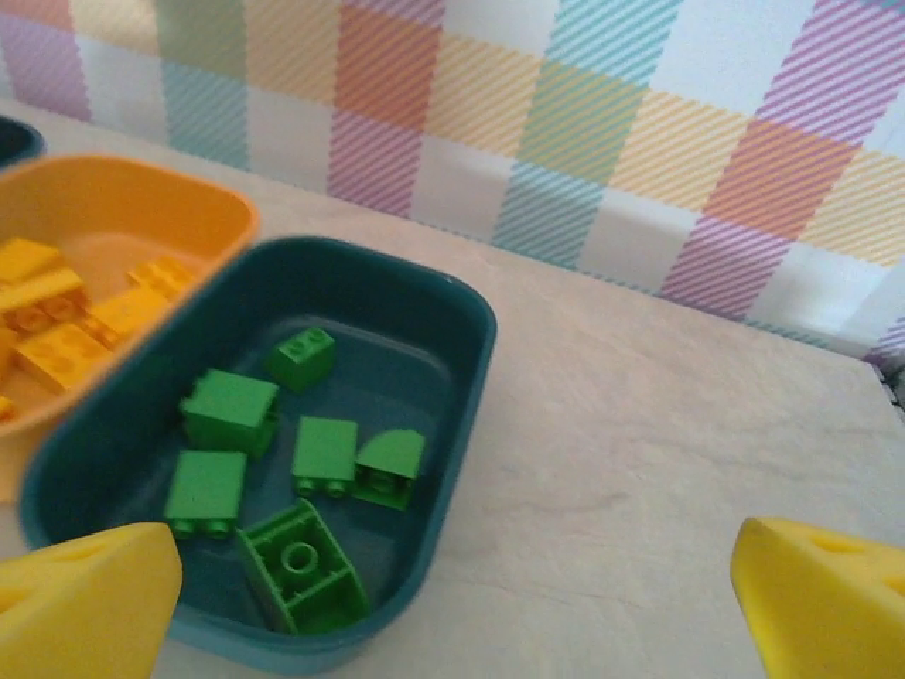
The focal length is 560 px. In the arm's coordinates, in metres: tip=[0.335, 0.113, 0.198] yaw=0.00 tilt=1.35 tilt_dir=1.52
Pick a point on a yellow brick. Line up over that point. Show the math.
Yellow brick: pixel (58, 357)
Where the gripper would land: below the picture
Offset right in the picture ≈ -0.192 m
Offset up in the picture ≈ 0.181 m
Picture right, in the arm's axes = (cos(yaw), sin(yaw)) = (cos(0.00), sin(0.00)) = (1.000, 0.000)
Picture up, in the arm's axes = (-sin(yaw), cos(yaw)) = (0.000, 1.000)
Move = offset right × picture right + offset up × picture up = -0.192 × (1.000, 0.000) + 0.181 × (0.000, 1.000) = (-0.192, 0.181) m
Goal = tip + move = (0.335, 0.113) + (-0.192, 0.181) = (0.143, 0.294) m
Distance to move = √((-0.192)² + 0.181²) = 0.264 m
Already lined up (within 0.02 m)? 0.264 ≥ 0.02, so no
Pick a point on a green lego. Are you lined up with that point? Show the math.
Green lego: pixel (231, 413)
Where the gripper would land: below the picture
Offset right in the picture ≈ -0.088 m
Offset up in the picture ≈ 0.149 m
Picture right, in the arm's axes = (cos(yaw), sin(yaw)) = (cos(0.00), sin(0.00)) = (1.000, 0.000)
Picture up, in the arm's axes = (-sin(yaw), cos(yaw)) = (0.000, 1.000)
Move = offset right × picture right + offset up × picture up = -0.088 × (1.000, 0.000) + 0.149 × (0.000, 1.000) = (-0.088, 0.149) m
Goal = tip + move = (0.335, 0.113) + (-0.088, 0.149) = (0.247, 0.262) m
Distance to move = √((-0.088)² + 0.149²) = 0.173 m
Lined up (within 0.02 m)? 0.173 ≥ 0.02, so no
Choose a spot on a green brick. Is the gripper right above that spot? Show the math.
Green brick: pixel (205, 488)
Where the gripper would land: below the picture
Offset right in the picture ≈ -0.091 m
Offset up in the picture ≈ 0.115 m
Picture right, in the arm's axes = (cos(yaw), sin(yaw)) = (cos(0.00), sin(0.00)) = (1.000, 0.000)
Picture up, in the arm's axes = (-sin(yaw), cos(yaw)) = (0.000, 1.000)
Move = offset right × picture right + offset up × picture up = -0.091 × (1.000, 0.000) + 0.115 × (0.000, 1.000) = (-0.091, 0.115) m
Goal = tip + move = (0.335, 0.113) + (-0.091, 0.115) = (0.244, 0.228) m
Distance to move = √((-0.091)² + 0.115²) = 0.147 m
Lined up (within 0.02 m)? 0.147 ≥ 0.02, so no
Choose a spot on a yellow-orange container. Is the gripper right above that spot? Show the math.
Yellow-orange container: pixel (118, 212)
Where the gripper would land: below the picture
Offset right in the picture ≈ -0.223 m
Offset up in the picture ≈ 0.327 m
Picture right, in the arm's axes = (cos(yaw), sin(yaw)) = (cos(0.00), sin(0.00)) = (1.000, 0.000)
Picture up, in the arm's axes = (-sin(yaw), cos(yaw)) = (0.000, 1.000)
Move = offset right × picture right + offset up × picture up = -0.223 × (1.000, 0.000) + 0.327 × (0.000, 1.000) = (-0.223, 0.327) m
Goal = tip + move = (0.335, 0.113) + (-0.223, 0.327) = (0.112, 0.440) m
Distance to move = √((-0.223)² + 0.327²) = 0.396 m
Lined up (within 0.02 m)? 0.396 ≥ 0.02, so no
